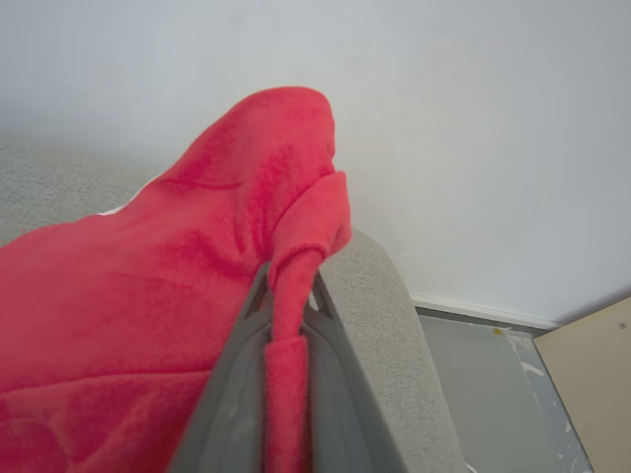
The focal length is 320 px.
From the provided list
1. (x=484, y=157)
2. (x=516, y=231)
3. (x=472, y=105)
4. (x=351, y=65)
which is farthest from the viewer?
(x=516, y=231)

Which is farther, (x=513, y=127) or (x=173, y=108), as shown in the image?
(x=513, y=127)

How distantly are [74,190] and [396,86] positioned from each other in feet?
1.019

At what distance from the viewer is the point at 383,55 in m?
0.327

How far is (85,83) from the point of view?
1.017 feet

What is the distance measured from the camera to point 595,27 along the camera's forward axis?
1.070 feet

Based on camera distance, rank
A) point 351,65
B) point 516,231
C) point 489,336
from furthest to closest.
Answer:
1. point 489,336
2. point 516,231
3. point 351,65

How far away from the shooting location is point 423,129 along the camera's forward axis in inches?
15.31

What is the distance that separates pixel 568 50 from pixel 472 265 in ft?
1.140

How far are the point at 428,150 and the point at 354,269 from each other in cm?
20.4

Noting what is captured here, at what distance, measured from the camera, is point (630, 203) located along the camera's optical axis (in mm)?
510

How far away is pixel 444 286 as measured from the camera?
2.064 feet

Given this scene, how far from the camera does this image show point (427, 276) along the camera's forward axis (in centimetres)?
59.8

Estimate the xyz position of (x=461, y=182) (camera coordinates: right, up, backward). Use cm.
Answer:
(19.8, 7.3, -45.0)

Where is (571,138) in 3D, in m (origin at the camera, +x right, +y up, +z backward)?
(0.321, 0.123, -0.416)

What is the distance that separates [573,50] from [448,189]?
19.0 cm

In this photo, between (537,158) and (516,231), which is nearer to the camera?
(537,158)

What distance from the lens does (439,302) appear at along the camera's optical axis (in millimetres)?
669

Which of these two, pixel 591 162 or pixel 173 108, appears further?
pixel 591 162

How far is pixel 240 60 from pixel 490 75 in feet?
0.847

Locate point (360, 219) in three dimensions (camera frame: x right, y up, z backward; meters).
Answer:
(0.066, 0.025, -0.479)

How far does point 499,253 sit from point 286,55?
0.476 metres

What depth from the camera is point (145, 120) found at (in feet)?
1.126
